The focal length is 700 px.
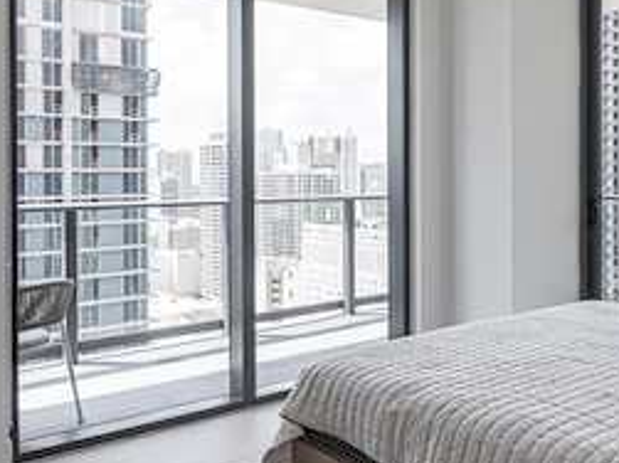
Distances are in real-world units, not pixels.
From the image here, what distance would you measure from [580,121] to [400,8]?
4.58 feet

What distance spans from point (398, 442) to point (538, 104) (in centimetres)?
281

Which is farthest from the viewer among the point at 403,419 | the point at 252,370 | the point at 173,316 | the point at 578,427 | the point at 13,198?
the point at 173,316

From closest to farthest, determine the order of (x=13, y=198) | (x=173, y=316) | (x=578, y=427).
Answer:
1. (x=578, y=427)
2. (x=13, y=198)
3. (x=173, y=316)

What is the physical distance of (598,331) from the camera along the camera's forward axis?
2.65 meters

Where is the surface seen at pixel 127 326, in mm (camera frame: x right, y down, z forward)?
(-1116, 578, 4599)

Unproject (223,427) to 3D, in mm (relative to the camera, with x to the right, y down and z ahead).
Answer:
(-398, 943, 3569)

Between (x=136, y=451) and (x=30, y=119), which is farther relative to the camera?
(x=30, y=119)

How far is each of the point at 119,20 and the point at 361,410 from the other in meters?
3.03

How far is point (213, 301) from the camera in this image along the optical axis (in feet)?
16.1

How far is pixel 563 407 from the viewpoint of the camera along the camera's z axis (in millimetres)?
1846

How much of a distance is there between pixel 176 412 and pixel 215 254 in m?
1.26

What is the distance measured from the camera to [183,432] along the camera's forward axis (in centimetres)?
351

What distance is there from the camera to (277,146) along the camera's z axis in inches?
178

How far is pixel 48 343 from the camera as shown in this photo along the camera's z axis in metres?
3.51

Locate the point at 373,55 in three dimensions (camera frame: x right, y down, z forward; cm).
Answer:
(44, -119, 458)

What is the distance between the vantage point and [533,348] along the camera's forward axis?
244cm

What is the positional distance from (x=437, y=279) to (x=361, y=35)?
1.70m

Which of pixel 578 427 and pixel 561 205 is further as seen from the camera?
pixel 561 205

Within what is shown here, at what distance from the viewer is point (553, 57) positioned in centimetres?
424

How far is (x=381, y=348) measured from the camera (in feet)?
8.32

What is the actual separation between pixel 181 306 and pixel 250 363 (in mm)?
1162

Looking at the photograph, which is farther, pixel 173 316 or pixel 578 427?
pixel 173 316
